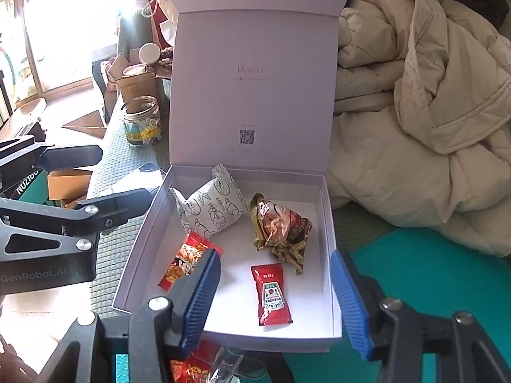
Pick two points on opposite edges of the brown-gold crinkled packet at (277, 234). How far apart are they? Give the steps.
Physical span ≈ 5.2 cm
Opposite edges: (269, 250), (291, 210)
Span in the image = √((291 − 269)² + (250 − 210)²) = 46 px
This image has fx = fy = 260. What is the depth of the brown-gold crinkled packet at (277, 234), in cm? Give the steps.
Distance = focal length × physical span ÷ span in the image = 260 × 5.2 ÷ 46 = 29.4 cm
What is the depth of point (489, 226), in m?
0.295
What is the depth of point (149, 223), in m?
0.291
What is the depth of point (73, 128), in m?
0.696
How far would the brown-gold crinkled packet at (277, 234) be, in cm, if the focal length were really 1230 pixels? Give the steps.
Distance = focal length × physical span ÷ span in the image = 1230 × 5.2 ÷ 46 = 139.0 cm
